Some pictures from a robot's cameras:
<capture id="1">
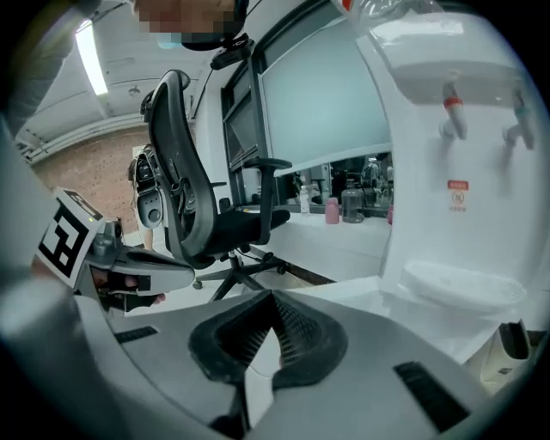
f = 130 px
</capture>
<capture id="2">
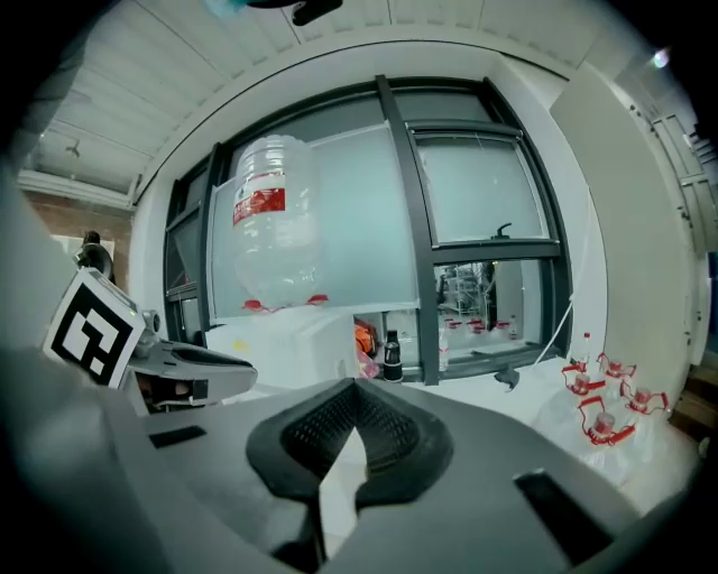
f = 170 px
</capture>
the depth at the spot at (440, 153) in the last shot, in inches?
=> around 30.9 in
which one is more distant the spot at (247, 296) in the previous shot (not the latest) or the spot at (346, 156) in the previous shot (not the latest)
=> the spot at (346, 156) in the previous shot (not the latest)
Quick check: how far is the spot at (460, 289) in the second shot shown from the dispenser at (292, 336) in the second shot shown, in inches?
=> around 50.1 in
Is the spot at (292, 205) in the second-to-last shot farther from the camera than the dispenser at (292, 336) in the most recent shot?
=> yes
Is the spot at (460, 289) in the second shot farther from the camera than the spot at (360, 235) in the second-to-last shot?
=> yes
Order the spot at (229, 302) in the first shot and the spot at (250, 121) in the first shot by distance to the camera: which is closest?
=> the spot at (229, 302) in the first shot
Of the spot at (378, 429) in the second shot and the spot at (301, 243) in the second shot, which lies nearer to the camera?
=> the spot at (378, 429) in the second shot
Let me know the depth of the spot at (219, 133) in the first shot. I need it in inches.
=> around 63.6 in
